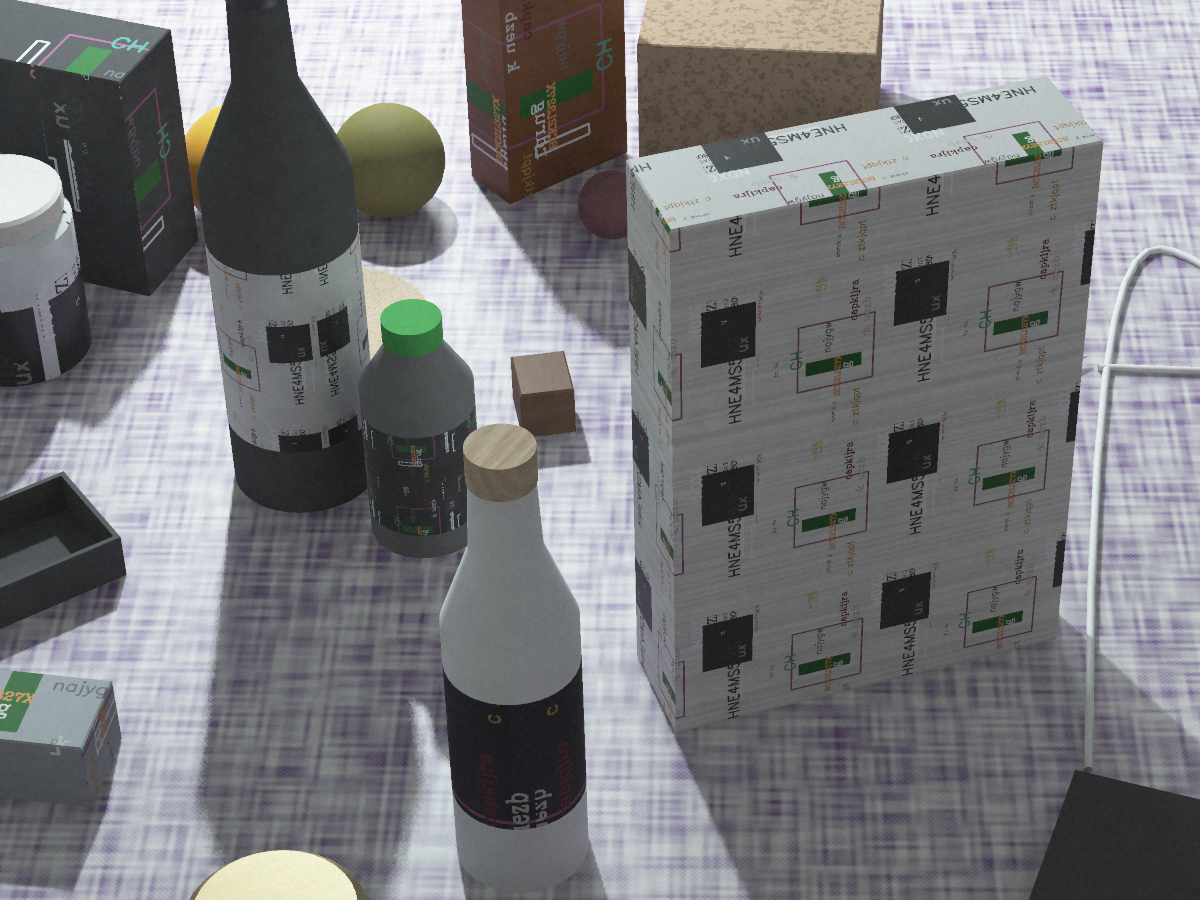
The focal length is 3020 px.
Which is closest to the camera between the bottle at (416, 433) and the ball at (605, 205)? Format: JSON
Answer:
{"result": "bottle"}
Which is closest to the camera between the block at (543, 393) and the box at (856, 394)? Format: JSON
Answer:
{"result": "box"}
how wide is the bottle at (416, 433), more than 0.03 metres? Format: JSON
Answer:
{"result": true}
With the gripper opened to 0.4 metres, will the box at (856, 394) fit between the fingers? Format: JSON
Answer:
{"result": true}
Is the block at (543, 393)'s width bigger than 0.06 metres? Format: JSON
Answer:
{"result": false}
